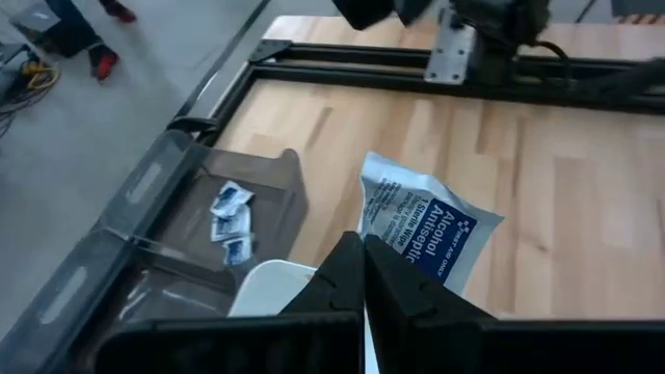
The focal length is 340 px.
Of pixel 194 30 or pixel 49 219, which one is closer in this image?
pixel 49 219

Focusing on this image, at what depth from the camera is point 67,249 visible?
1.555 m

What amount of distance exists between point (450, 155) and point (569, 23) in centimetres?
30.3

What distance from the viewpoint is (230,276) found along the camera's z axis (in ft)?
1.227

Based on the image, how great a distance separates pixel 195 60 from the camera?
87.08 inches

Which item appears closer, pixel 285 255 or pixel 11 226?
pixel 285 255

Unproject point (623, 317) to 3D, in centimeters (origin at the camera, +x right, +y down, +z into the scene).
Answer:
(25.5, 11.2, 29.4)

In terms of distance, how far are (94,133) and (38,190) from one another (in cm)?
42.1

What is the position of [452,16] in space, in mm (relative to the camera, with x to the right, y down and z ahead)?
(185, -275, 526)

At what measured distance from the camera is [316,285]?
7.1 cm

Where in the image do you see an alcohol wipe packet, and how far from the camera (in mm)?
[421,231], 111 mm

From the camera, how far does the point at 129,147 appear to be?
1.867 metres

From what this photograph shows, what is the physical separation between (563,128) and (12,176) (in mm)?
2582

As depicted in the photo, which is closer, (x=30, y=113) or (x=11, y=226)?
(x=11, y=226)

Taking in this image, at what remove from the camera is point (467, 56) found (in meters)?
0.470

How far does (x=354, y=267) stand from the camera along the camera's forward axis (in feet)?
0.265

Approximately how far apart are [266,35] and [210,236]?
0.399 meters

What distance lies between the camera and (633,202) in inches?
13.68
